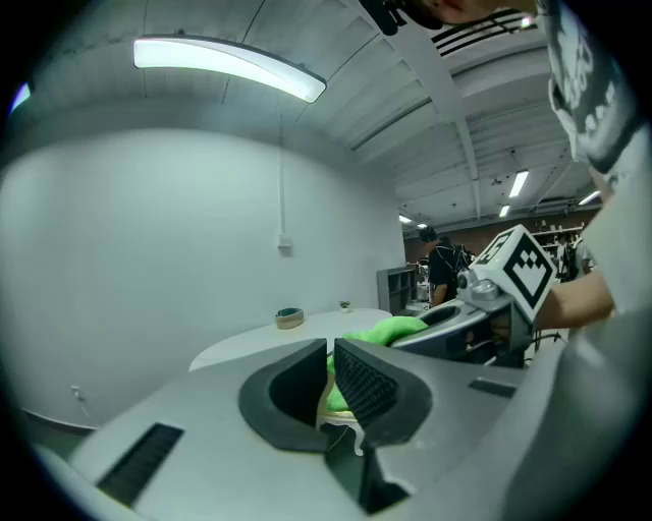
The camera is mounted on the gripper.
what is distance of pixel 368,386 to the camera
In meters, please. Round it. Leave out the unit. 0.07
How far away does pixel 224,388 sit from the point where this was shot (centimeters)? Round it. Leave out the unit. 4
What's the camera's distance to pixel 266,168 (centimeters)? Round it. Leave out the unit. 105
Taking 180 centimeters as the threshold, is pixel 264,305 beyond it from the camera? No
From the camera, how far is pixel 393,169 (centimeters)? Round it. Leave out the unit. 220
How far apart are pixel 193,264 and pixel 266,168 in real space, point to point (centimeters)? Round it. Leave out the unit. 87
